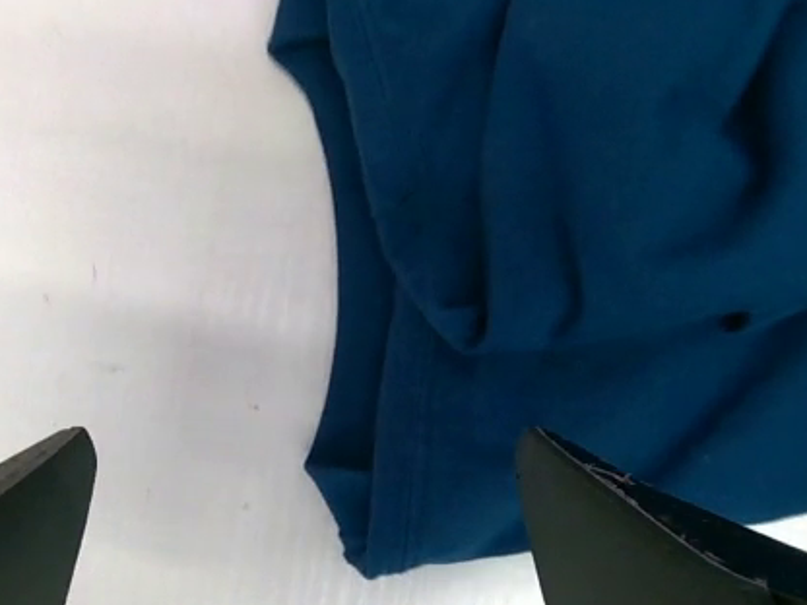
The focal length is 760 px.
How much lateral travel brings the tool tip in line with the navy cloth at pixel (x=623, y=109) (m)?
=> right 0.089 meters
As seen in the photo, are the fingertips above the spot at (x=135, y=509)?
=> yes
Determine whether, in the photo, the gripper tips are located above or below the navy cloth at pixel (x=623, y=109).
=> below
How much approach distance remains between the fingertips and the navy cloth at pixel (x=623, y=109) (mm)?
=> 107 millimeters
